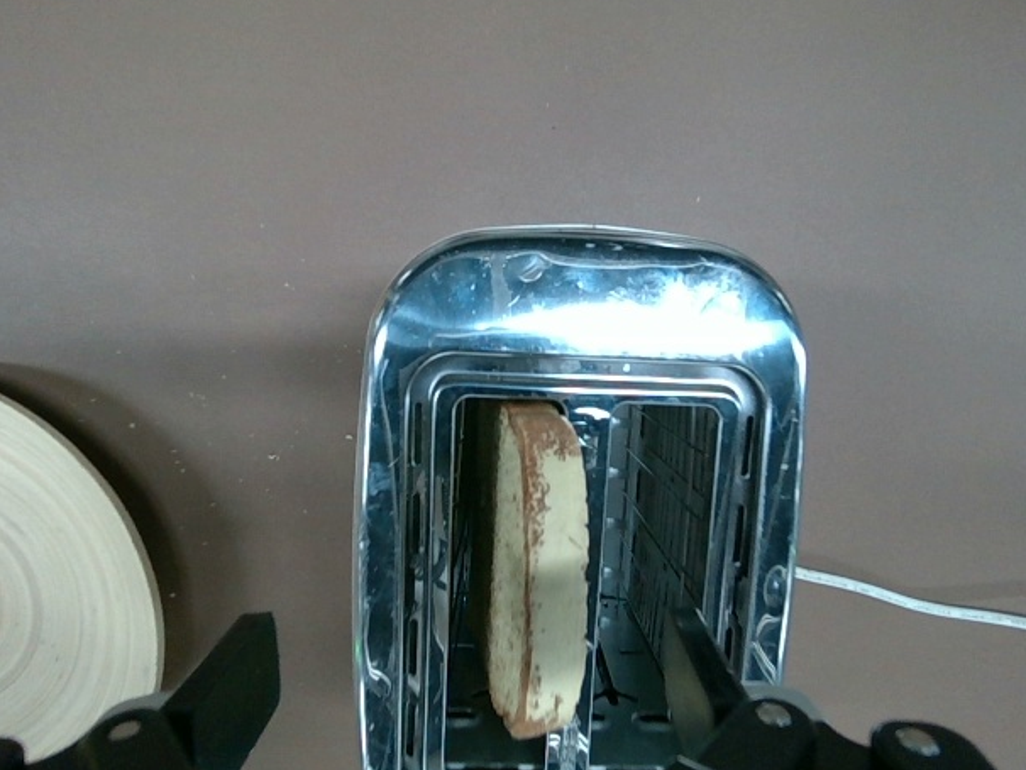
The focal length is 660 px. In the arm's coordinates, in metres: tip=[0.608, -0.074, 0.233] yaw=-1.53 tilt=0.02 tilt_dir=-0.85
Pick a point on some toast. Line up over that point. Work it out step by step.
Toast: pixel (537, 567)
Where the gripper would land: (480, 533)
Error right in the image ≈ 0.017 m
Error up in the image ≈ 0.007 m (measured in the arm's xy plane; from this camera angle, the point appears below the landing spot)
Image right, in the arm's axes = (cos(yaw), sin(yaw)) = (cos(-1.53), sin(-1.53)) = (0.041, -0.999)
Image up, in the arm's axes = (-sin(yaw), cos(yaw)) = (0.999, 0.041)
Move = error right · image right + error up · image up = 0.017 · (0.041, -0.999) + 0.007 · (0.999, 0.041) = (0.008, -0.017) m
Goal = tip + move = (0.608, -0.074) + (0.008, -0.017) = (0.616, -0.091) m
Distance to move = √(0.008² + (-0.017)²) = 0.019 m
Already lined up (within 0.02 m)? 0.019 < 0.02, so yes
